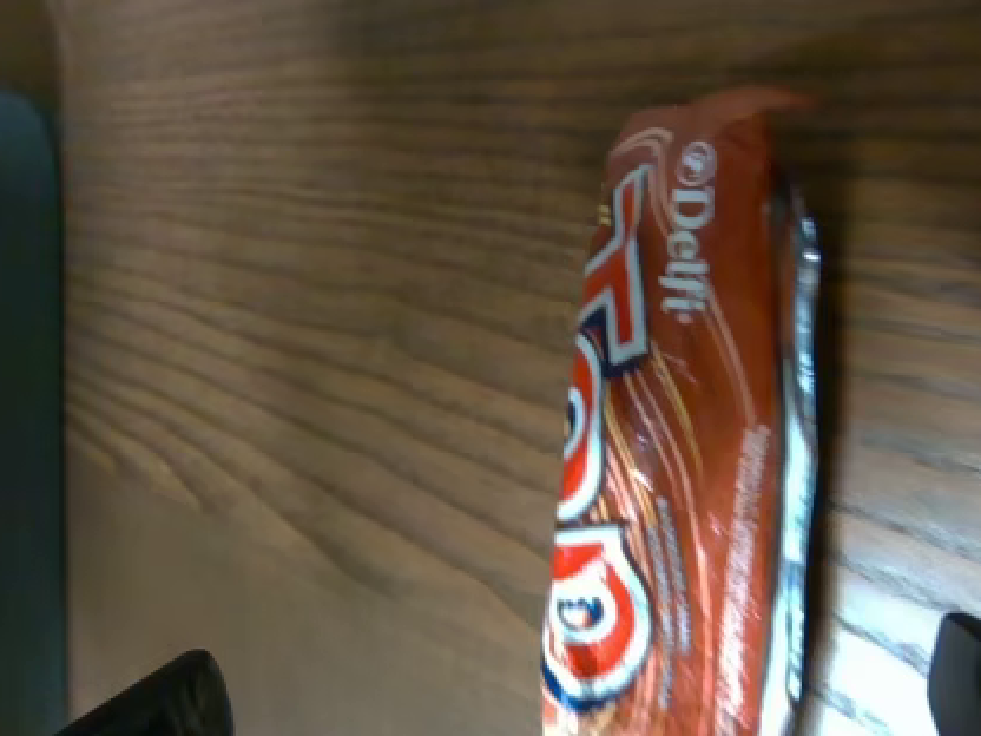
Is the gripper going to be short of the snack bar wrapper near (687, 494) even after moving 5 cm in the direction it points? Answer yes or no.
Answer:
No
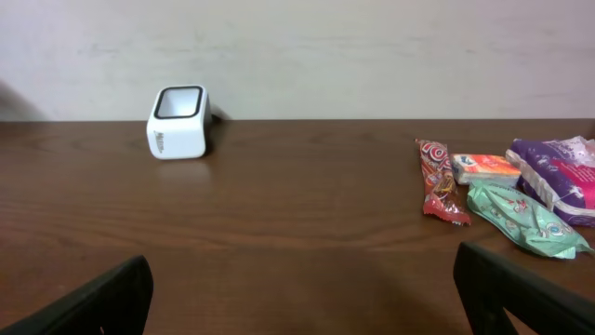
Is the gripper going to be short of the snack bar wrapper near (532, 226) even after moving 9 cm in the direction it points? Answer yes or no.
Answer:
Yes
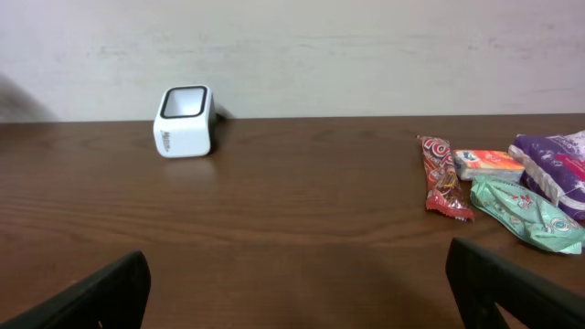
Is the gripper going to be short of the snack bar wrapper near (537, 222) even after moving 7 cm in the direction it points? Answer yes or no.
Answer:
Yes
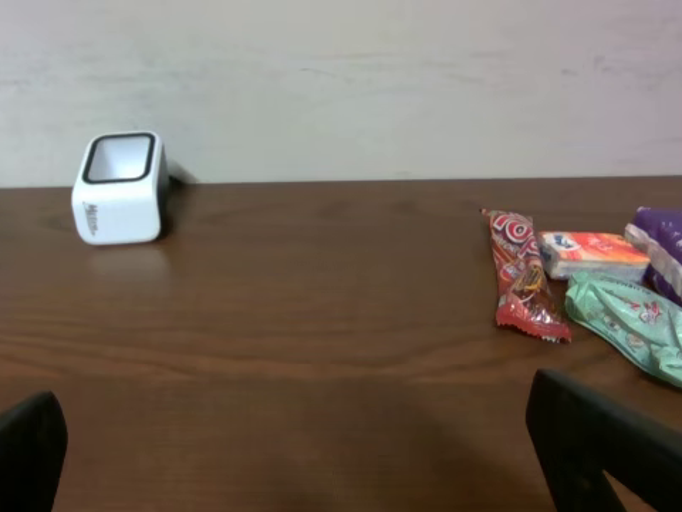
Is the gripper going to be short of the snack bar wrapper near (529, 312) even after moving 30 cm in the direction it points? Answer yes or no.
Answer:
No
